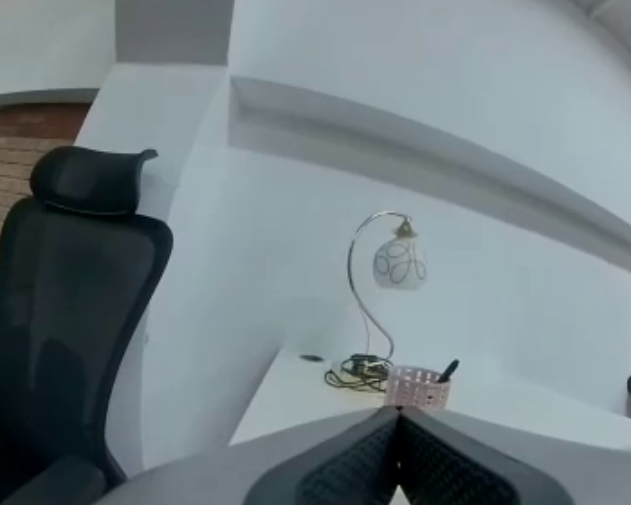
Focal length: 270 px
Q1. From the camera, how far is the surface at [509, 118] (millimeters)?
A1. 748 mm

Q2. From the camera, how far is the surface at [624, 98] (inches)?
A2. 32.7 in

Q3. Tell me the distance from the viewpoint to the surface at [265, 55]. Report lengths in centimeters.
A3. 76.0 cm

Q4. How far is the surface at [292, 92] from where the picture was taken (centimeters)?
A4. 77.5 cm

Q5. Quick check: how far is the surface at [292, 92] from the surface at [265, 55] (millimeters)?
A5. 155 mm

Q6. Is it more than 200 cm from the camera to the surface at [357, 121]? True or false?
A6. false

